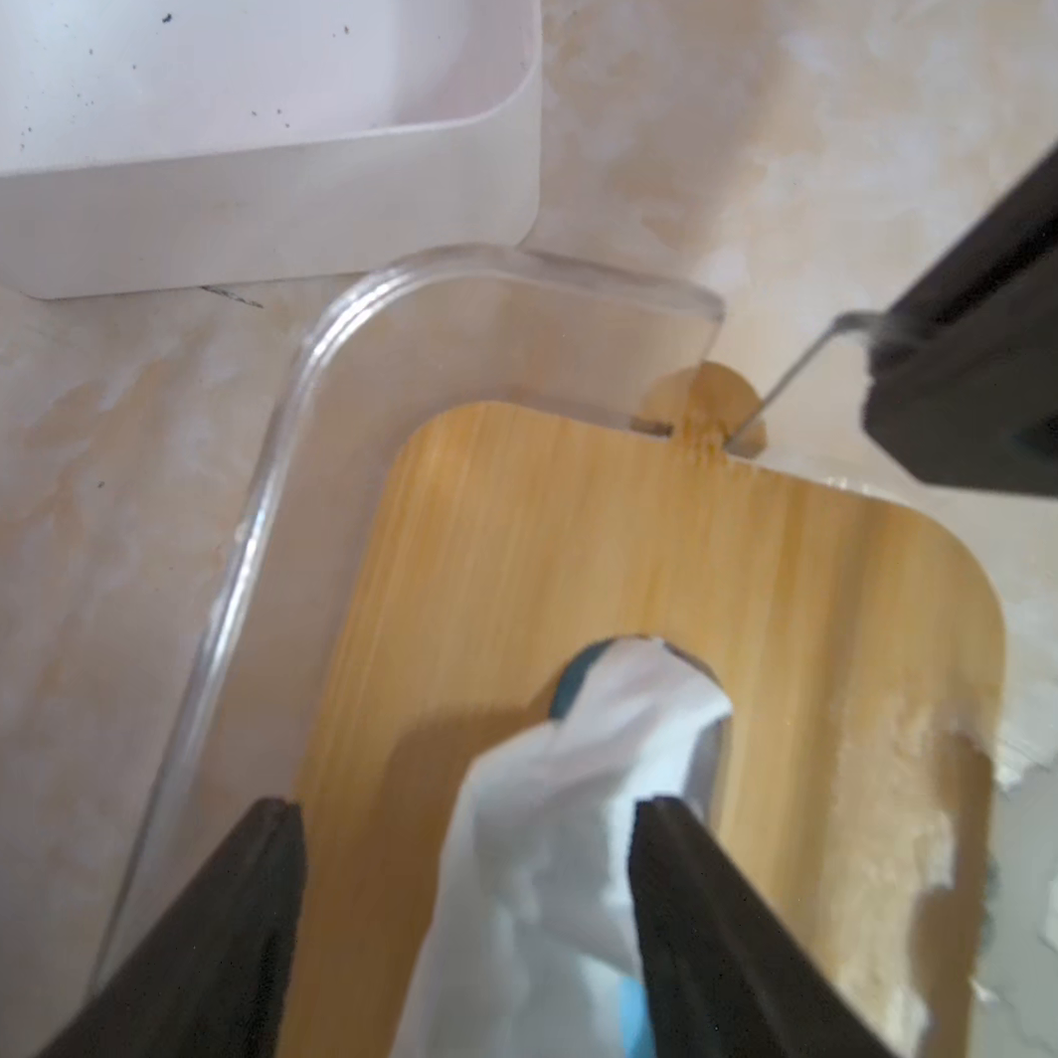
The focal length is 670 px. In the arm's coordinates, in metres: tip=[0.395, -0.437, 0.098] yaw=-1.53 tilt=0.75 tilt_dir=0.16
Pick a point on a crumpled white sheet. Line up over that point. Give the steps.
Crumpled white sheet: at (569, 779)
Spot straight below the gripper: (467, 823)
Offset right in the image ≈ 0.016 m
Offset up in the image ≈ 0.006 m
Image right, in the arm's axes = (cos(yaw), sin(yaw)) = (cos(-1.53), sin(-1.53)) = (0.041, -0.999)
Image up, in the arm's axes = (-sin(yaw), cos(yaw)) = (0.999, 0.041)
Move = offset right × image right + offset up × image up = 0.016 × (0.041, -0.999) + 0.006 × (0.999, 0.041) = (0.007, -0.016) m
Target = tip + move = (0.395, -0.437) + (0.007, -0.016) = (0.402, -0.453) m
Length of the move = √(0.007² + (-0.016)²) = 0.017 m
Already lined up (within 0.02 m)? 0.017 < 0.02, so yes
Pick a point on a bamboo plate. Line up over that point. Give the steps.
Bamboo plate: at (785, 615)
Spot straight below the gripper: (467, 823)
Offset right in the image ≈ 0.054 m
Offset up in the image ≈ 0.030 m
Image right, in the arm's axes = (cos(yaw), sin(yaw)) = (cos(-1.53), sin(-1.53)) = (0.041, -0.999)
Image up, in the arm's axes = (-sin(yaw), cos(yaw)) = (0.999, 0.041)
Move = offset right × image right + offset up × image up = 0.054 × (0.041, -0.999) + 0.030 × (0.999, 0.041) = (0.032, -0.053) m
Target = tip + move = (0.395, -0.437) + (0.032, -0.053) = (0.427, -0.490) m
Length of the move = √(0.032² + (-0.053)²) = 0.062 m
Already lined up (within 0.02 m)? 0.062 ≥ 0.02, so no
